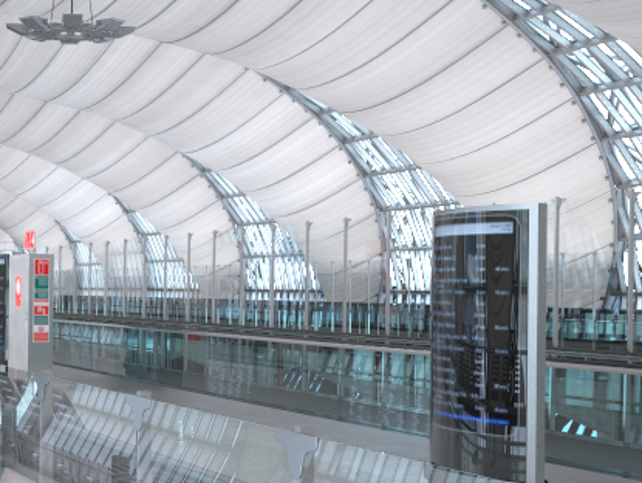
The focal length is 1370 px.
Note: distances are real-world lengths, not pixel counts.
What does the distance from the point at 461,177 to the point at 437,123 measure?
3.52 meters

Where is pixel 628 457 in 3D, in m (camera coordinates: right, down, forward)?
(1.96, 1.40, 9.16)

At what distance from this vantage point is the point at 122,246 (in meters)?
22.9

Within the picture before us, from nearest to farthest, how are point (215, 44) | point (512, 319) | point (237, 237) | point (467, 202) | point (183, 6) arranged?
1. point (512, 319)
2. point (237, 237)
3. point (183, 6)
4. point (215, 44)
5. point (467, 202)

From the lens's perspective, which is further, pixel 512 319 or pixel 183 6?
pixel 183 6

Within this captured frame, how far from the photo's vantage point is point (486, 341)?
330 inches

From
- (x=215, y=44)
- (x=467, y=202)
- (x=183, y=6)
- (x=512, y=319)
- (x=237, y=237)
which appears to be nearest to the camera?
(x=512, y=319)

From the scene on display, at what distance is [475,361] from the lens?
8.45 m

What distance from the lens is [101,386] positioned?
1861 cm

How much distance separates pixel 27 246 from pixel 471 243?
11.0m

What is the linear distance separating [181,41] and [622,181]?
59.4ft

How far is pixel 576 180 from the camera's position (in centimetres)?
5638

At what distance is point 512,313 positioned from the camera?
827cm

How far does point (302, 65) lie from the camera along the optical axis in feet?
179

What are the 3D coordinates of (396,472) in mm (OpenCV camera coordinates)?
(131, 406, 2438)

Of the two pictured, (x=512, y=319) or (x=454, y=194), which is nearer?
(x=512, y=319)

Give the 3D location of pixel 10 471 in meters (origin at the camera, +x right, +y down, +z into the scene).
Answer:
(-1.12, 0.83, 4.86)

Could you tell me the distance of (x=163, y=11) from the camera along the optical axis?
5071 cm

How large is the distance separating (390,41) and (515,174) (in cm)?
852

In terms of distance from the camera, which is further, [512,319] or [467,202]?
[467,202]

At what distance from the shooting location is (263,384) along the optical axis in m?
14.1

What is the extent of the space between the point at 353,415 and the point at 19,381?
7838mm

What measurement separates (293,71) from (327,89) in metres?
1.64
